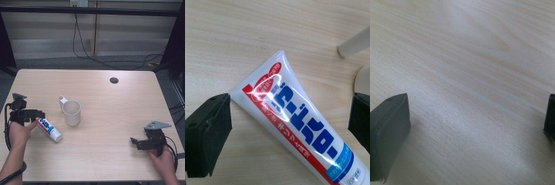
how about the glossy white toothpaste tube at (296,123), is it farther than 30cm from the camera
Return a boolean. Answer: false
Kindly provide the distance between the glossy white toothpaste tube at (296,123) and pixel (209,79). In cm, please. Answer: about 8.2cm
Depth check: which is nearer the camera, pixel (186,26) or pixel (317,74)? Answer: pixel (186,26)
Guess how far pixel (209,79) is from the lens. In cm, please. Answer: about 14.1cm
Depth to pixel (347,164), please. In cm, please. Answer: about 13.5cm
Estimate how far from the lens pixel (233,115) is. In cm, please. Answer: about 14.4cm
